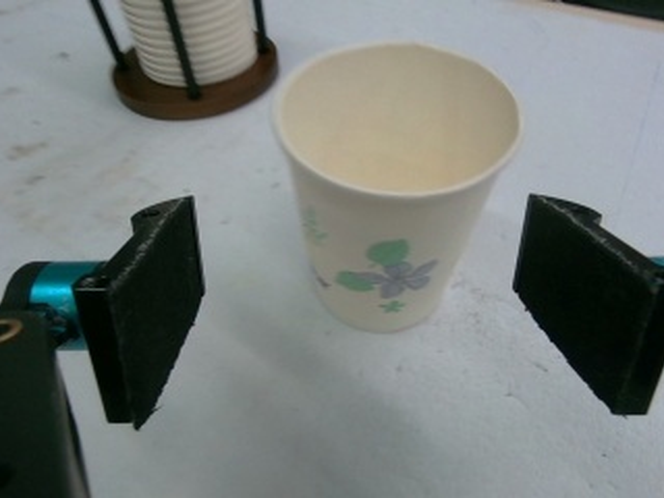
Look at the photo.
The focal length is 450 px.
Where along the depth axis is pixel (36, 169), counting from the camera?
It's roughly 236 mm from the lens.
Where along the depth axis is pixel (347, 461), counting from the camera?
It's roughly 139 mm from the lens.
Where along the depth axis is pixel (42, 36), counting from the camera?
It's roughly 345 mm from the lens.
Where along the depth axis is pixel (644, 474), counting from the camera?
It's roughly 136 mm from the lens.
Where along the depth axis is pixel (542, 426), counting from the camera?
It's roughly 145 mm from the lens.
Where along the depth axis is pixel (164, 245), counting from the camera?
It's roughly 86 mm from the lens.
